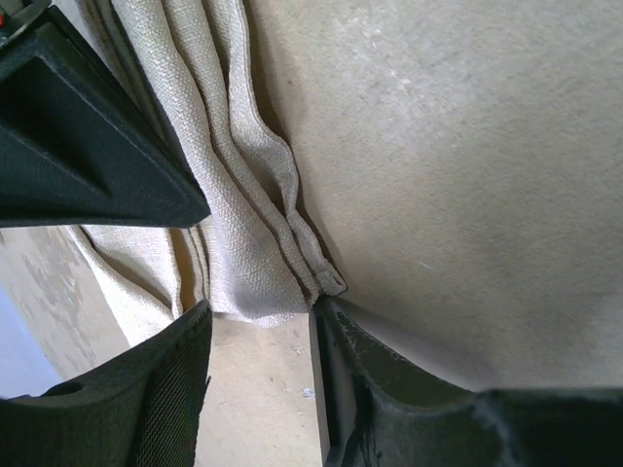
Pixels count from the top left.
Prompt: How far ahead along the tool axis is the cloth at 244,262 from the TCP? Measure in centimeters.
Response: 1 cm

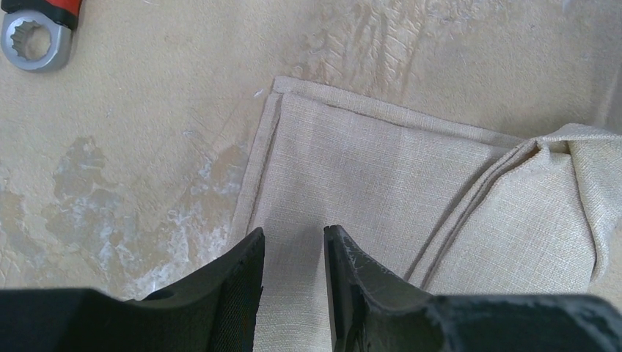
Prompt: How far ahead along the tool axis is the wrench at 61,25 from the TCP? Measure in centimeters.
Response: 9 cm

